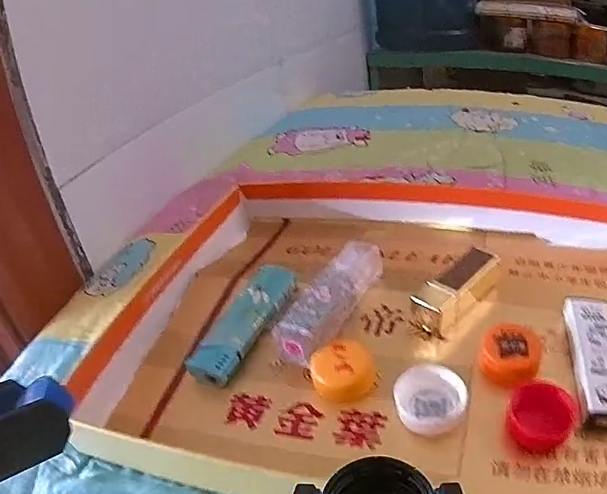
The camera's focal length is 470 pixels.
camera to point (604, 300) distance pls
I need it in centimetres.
21.4 centimetres
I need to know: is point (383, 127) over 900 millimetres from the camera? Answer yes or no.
no
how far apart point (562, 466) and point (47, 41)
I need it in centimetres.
43.3 centimetres
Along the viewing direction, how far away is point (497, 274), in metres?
0.247 metres
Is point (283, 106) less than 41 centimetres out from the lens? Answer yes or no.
no
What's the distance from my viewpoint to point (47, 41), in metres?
0.311 metres
